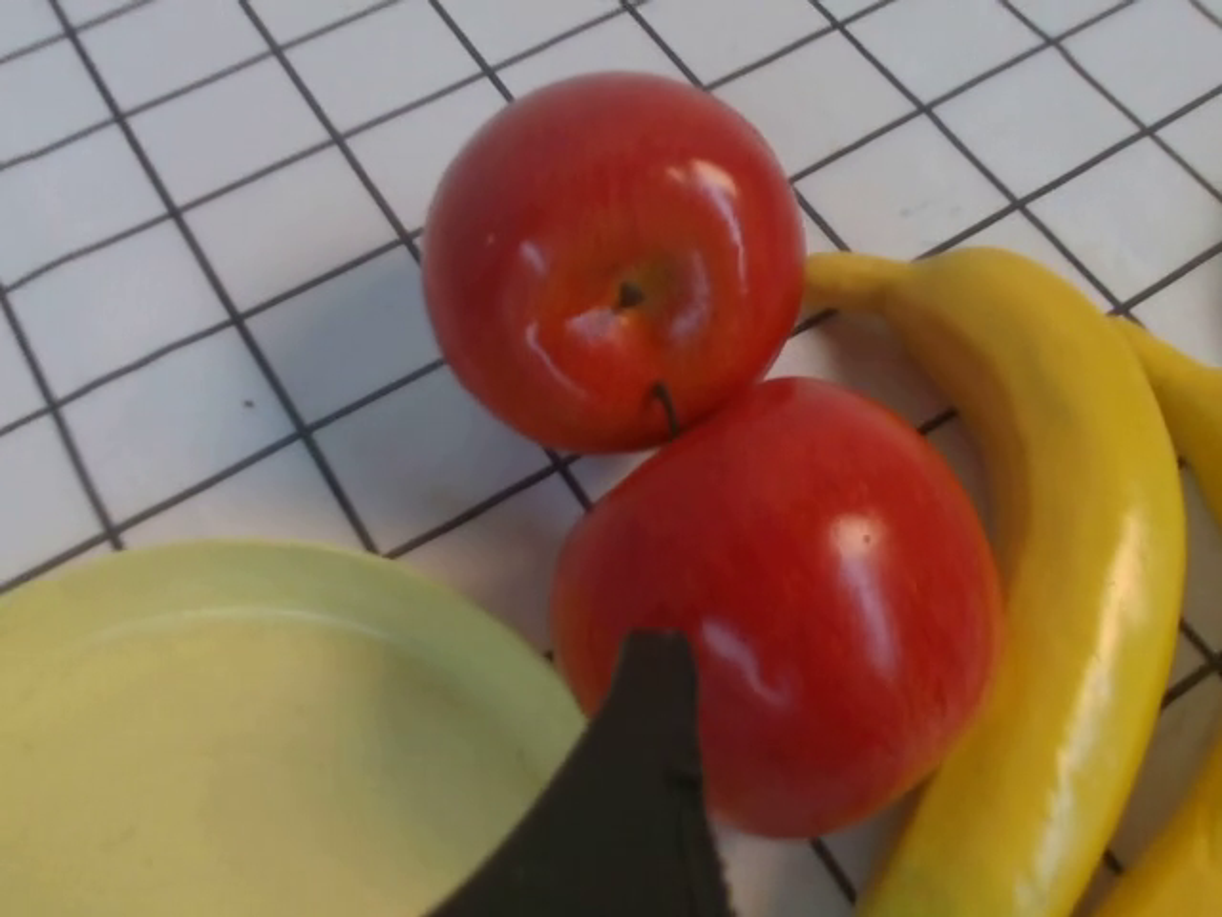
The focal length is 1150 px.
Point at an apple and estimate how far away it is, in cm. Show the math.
Location: (613, 266)
Edge pixels: (451, 364), (770, 151)
Size in pixels = √((770 − 451)² + (364 − 151)²) = 384 px
True size ≈ 7.2 cm
Depth = focal length × true size ÷ size in pixels = 1150 × 7.2 ÷ 384 = 21.6 cm
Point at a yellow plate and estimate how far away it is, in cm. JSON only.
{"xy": [252, 730], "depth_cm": 25.2}
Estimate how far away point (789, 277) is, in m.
0.22
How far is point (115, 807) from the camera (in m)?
0.25
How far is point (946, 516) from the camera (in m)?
0.20
